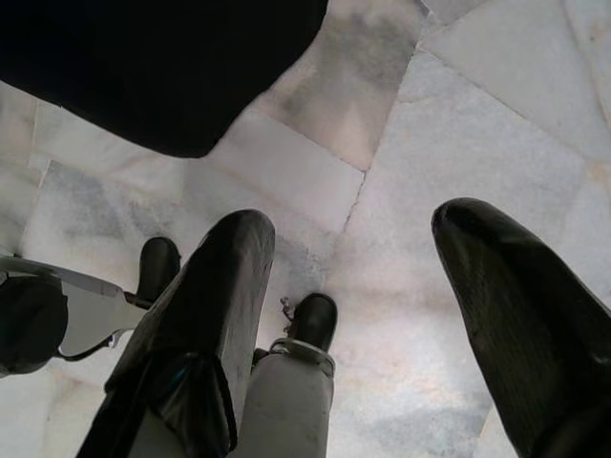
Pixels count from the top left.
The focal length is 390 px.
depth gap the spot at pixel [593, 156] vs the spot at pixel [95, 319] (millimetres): 198
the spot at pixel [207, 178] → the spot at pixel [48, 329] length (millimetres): 358
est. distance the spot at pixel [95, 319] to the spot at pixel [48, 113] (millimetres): 455
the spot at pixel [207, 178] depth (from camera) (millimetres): 660
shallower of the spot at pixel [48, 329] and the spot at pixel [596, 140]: spot at pixel [48, 329]
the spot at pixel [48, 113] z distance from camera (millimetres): 684
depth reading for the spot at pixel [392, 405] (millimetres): 639
